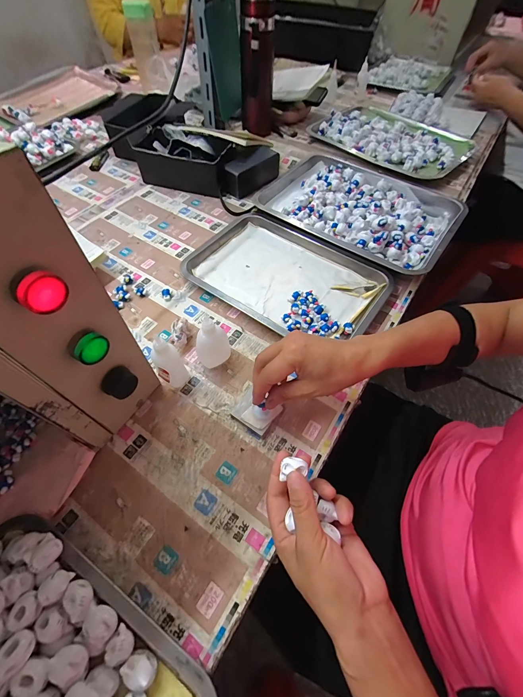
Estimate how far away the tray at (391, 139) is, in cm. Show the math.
Edges: (323, 119), (460, 164)
Physical size ≈ 33.3 cm
Apparent size = √((460 - 323)² + (164 - 119)²) = 144 px
Focal length ≈ 290 px
Distance from the camera = focal length · physical size / apparent size = 290 · 33.3 / 144 = 67.1 cm
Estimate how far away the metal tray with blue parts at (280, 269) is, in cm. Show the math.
Edges: (203, 244), (371, 322)
Physical size ≈ 30.8 cm
Apparent size = √((371 - 203)² + (322 - 244)²) = 185 px
Distance from the camera = focal length · physical size / apparent size = 290 · 30.8 / 185 = 48.3 cm
